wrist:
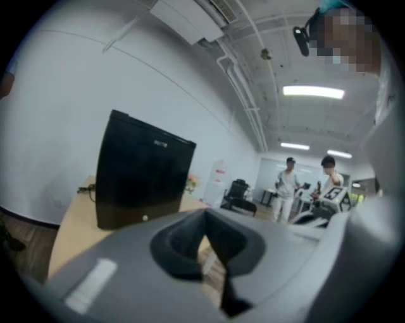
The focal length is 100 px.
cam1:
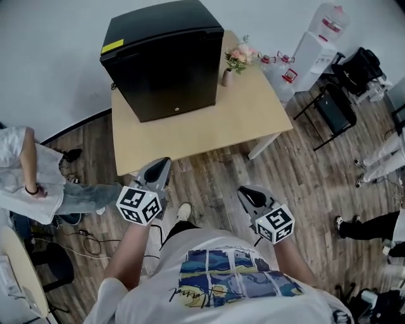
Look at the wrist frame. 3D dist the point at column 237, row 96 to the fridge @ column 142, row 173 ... 10.8 ft.
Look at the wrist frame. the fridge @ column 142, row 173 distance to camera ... 1.1 ft.
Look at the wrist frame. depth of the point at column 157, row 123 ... 3.4 ft.
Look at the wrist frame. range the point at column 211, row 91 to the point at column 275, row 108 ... 9.1 ft.
